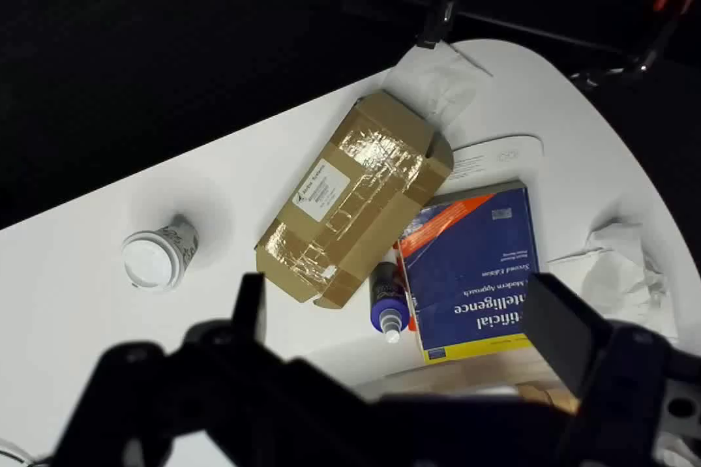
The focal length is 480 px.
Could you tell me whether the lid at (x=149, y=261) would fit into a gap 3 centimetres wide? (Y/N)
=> N
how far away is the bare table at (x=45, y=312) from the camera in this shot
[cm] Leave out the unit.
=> 84.0
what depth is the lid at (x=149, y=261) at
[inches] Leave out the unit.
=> 25.7
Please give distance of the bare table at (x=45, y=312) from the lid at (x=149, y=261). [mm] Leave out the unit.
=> 322
